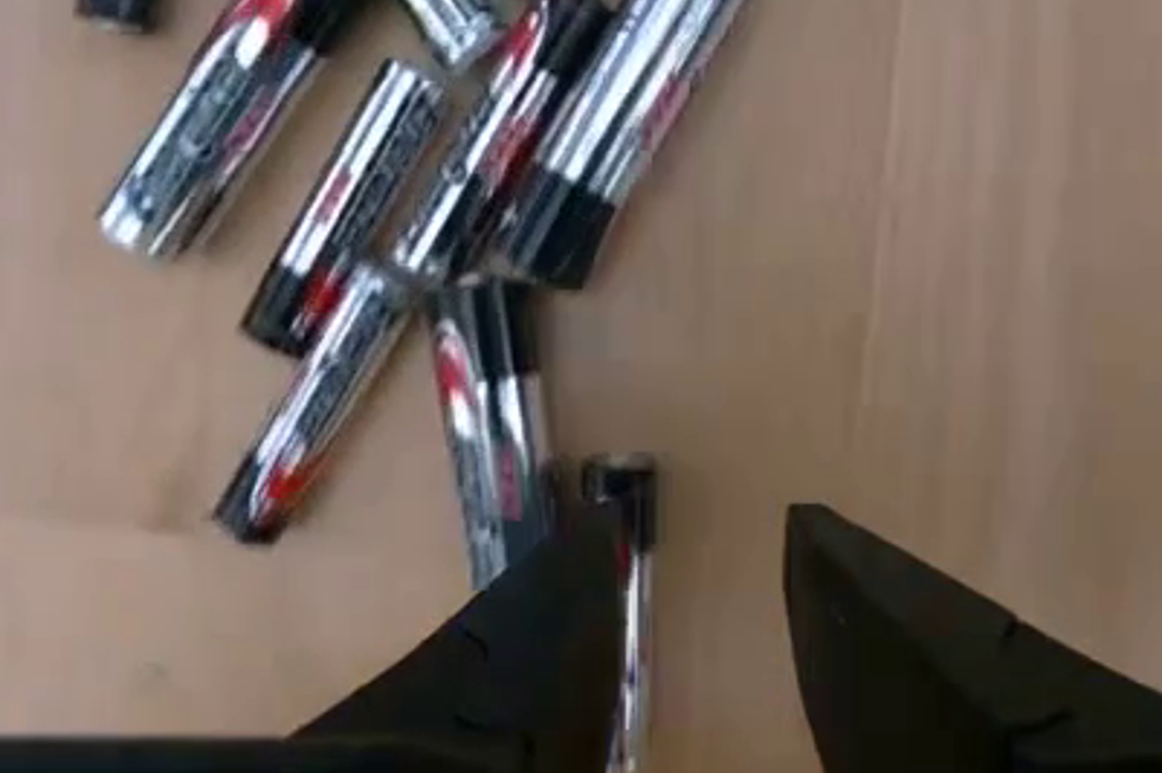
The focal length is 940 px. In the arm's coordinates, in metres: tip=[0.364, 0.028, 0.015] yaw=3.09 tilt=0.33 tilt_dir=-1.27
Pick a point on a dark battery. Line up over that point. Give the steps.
Dark battery: at (491, 395)
Spot straight below the gripper: (727, 516)
Gap right in the picture ≈ -0.030 m
Gap up in the picture ≈ 0.017 m
Picture right, in the arm's axes = (cos(yaw), sin(yaw)) = (cos(3.09), sin(3.09)) = (-0.999, 0.052)
Picture up, in the arm's axes = (-sin(yaw), cos(yaw)) = (-0.052, -0.999)
Move = gap right * picture right + gap up * picture up = -0.030 * (-0.999, 0.052) + 0.017 * (-0.052, -0.999) = (0.029, -0.019) m
Target = tip + move = (0.364, 0.028) + (0.029, -0.019) = (0.393, 0.009) m
Distance to move = sqrt(0.029^2 + (-0.019)^2) = 0.035 m
Lined up to begin with (within 0.02 m)? 0.035 >= 0.02, so no
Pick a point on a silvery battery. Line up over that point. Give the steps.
Silvery battery: at (392, 125)
Spot straight below the gripper: (727, 516)
Gap right in the picture ≈ -0.043 m
Gap up in the picture ≈ 0.052 m
Picture right, in the arm's axes = (cos(yaw), sin(yaw)) = (cos(3.09), sin(3.09)) = (-0.999, 0.052)
Picture up, in the arm's axes = (-sin(yaw), cos(yaw)) = (-0.052, -0.999)
Move = gap right * picture right + gap up * picture up = -0.043 * (-0.999, 0.052) + 0.052 * (-0.052, -0.999) = (0.040, -0.054) m
Target = tip + move = (0.364, 0.028) + (0.040, -0.054) = (0.404, -0.026) m
Distance to move = sqrt(0.040^2 + (-0.054)^2) = 0.067 m
Lined up to begin with (within 0.02 m)? 0.067 >= 0.02, so no
